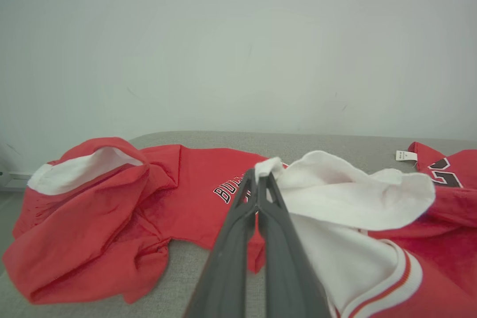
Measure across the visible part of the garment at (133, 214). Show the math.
Physical span ~ 12.7 cm
Edges: (125, 299), (140, 150)
Span in pixels = sqrt((140 - 125)**2 + (299 - 150)**2) = 150 px
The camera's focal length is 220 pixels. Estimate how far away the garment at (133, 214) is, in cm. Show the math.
Depth = focal length * physical span / span in pixels = 220 * 12.7 / 150 = 18.6 cm
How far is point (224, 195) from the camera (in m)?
0.245
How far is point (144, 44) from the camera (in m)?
0.489
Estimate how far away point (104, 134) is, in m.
0.613
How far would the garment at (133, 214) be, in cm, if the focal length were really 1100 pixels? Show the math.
Depth = focal length * physical span / span in pixels = 1100 * 12.7 / 150 = 93.1 cm
